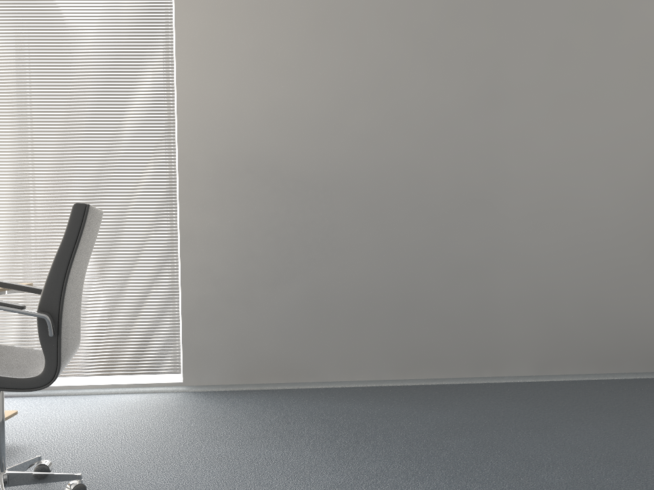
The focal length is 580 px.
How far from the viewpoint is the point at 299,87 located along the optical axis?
3.54 metres

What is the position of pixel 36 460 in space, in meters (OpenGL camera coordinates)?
(-1.13, -0.84, -2.26)

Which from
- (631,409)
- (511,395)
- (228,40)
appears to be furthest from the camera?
(228,40)

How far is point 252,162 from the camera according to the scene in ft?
11.6

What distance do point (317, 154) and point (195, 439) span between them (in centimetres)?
177

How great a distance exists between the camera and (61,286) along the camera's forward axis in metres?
1.86

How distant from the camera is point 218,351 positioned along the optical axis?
3544 millimetres

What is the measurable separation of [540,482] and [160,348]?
234 cm

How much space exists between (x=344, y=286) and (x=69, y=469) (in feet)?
5.88

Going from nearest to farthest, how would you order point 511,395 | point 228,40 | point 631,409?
point 631,409, point 511,395, point 228,40

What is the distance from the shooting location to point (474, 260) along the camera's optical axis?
142 inches

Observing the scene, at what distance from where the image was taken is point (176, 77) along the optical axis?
3.51 meters

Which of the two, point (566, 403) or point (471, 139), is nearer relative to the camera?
point (566, 403)

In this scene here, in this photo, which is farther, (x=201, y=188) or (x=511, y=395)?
(x=201, y=188)

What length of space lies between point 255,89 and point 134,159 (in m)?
0.86

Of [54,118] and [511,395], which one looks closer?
[511,395]

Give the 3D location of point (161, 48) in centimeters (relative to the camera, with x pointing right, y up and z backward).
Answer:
(-101, 121, -357)

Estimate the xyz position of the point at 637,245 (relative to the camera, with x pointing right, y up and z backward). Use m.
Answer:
(1.94, 0.00, -3.63)

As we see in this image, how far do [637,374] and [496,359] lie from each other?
2.91 feet

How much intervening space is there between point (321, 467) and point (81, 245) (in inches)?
49.2

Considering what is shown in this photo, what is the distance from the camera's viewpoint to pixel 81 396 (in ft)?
11.3

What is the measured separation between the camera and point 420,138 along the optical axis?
3573 mm

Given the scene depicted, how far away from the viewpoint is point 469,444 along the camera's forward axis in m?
2.55
